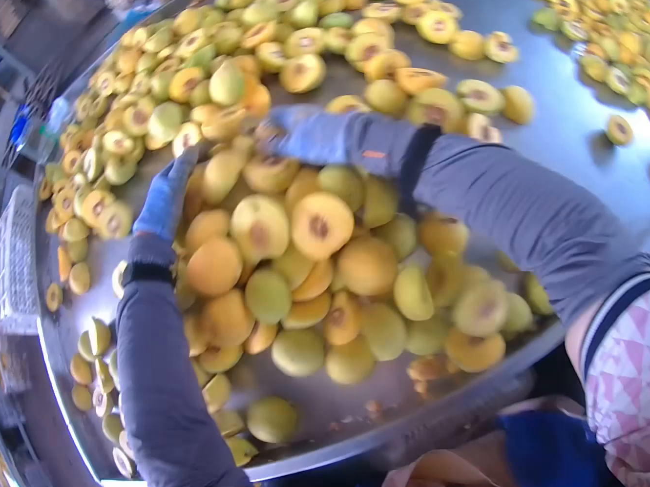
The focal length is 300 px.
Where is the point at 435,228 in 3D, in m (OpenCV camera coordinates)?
(0.133, -0.019, 0.344)

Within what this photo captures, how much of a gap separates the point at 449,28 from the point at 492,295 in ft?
1.511

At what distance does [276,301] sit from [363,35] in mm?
421

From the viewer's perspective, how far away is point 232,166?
0.339 m

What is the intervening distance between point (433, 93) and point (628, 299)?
0.361m

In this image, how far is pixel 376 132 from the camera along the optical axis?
274 mm

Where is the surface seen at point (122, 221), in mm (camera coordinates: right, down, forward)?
(-379, -41, 464)

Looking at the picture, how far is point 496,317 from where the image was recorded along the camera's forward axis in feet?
0.937

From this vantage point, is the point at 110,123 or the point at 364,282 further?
the point at 110,123

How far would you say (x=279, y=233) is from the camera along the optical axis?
311 mm

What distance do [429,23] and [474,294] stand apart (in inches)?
18.39

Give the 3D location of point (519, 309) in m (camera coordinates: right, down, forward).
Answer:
(0.225, 0.079, 0.291)

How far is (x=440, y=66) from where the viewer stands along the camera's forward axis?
448mm

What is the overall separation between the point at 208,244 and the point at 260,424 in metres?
0.237

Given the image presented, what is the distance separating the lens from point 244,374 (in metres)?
0.447

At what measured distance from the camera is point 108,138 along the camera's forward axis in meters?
0.433

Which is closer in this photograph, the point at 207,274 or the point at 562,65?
the point at 207,274

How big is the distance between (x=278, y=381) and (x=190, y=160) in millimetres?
382

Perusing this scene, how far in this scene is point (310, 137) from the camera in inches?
12.16

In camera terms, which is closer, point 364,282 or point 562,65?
point 364,282

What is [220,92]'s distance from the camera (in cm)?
40.2
